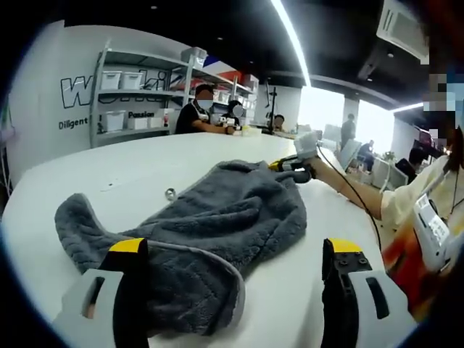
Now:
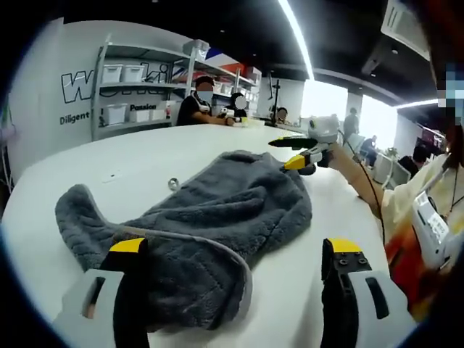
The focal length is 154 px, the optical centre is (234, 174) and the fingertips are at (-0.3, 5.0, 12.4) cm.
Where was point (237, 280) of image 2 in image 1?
[231, 289]
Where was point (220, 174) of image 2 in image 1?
[216, 184]
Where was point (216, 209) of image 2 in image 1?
[211, 220]
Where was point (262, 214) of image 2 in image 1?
[256, 225]
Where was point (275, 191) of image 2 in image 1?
[271, 200]
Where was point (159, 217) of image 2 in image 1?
[155, 228]
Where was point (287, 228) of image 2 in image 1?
[281, 238]
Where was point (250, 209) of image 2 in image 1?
[245, 220]
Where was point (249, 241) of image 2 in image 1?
[243, 252]
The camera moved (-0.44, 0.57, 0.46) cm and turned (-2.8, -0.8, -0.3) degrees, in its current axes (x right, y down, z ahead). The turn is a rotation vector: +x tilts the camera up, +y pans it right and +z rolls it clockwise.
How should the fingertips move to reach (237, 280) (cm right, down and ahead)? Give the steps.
Match in image 1: (231, 289)
Lens distortion: too large to triangulate
Depth by eye ~ 10.2 cm
Right of the camera ~ 0.2 cm
Down from the camera ~ 8.5 cm
From the fingertips = (right, down, depth) - fingertips = (0.2, 8.5, 10.2) - (-0.3, 5.0, 12.4) = (0.5, 3.5, -2.2) cm
Between the fingers? no
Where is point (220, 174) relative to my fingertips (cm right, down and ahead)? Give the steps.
Match in image 1: (216, 184)
Lens distortion: small
Without the rotation = (216, 184) rotated by (2.8, 0.8, 0.3) degrees = (218, 176)
Shift in x = 218 - 220 = -2 px, too small to triangulate
Depth by eye ~ 36.2 cm
Right of the camera ~ -3.5 cm
Down from the camera ~ 0.1 cm
From the fingertips = (right, down, depth) - fingertips = (-3.5, 0.1, 36.2) - (-0.3, 5.0, 12.4) = (-3.2, -4.9, 23.8) cm
Between the fingers? no
